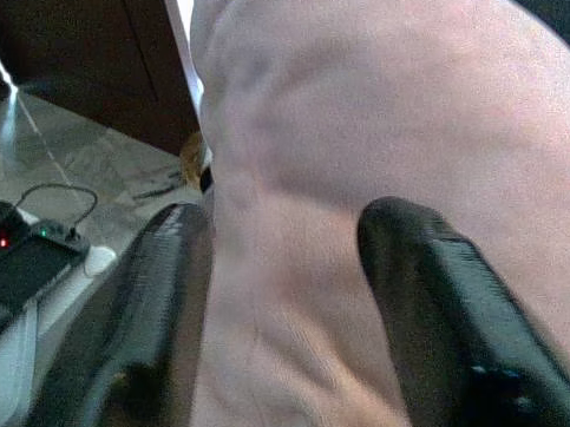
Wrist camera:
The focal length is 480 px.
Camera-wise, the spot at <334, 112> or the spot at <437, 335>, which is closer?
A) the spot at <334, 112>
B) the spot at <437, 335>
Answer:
B)
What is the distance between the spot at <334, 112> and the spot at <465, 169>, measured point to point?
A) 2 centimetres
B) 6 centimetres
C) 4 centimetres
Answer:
C)
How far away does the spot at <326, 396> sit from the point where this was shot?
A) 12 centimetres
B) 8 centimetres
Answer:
A)
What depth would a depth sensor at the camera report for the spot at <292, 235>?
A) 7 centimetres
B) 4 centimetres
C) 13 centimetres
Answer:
C)
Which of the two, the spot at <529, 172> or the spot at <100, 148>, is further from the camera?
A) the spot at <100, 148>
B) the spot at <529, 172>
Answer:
A)
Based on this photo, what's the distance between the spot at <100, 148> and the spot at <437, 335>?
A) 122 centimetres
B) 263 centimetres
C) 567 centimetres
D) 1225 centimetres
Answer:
A)
